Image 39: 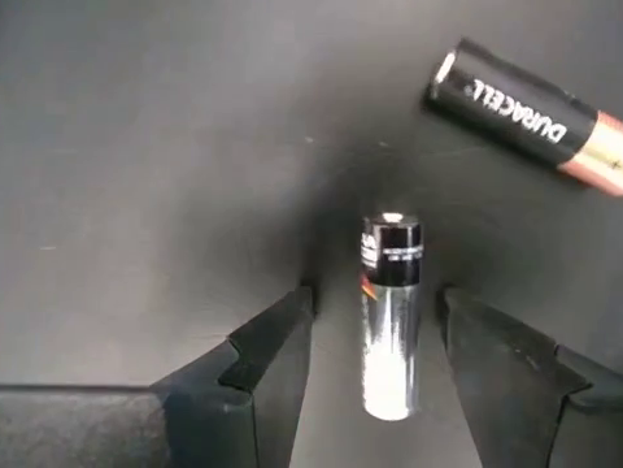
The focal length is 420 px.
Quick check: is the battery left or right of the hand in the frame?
Right
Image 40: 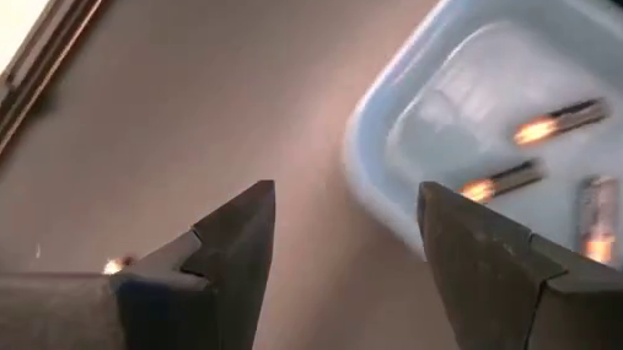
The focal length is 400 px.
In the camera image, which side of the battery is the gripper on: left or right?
Left
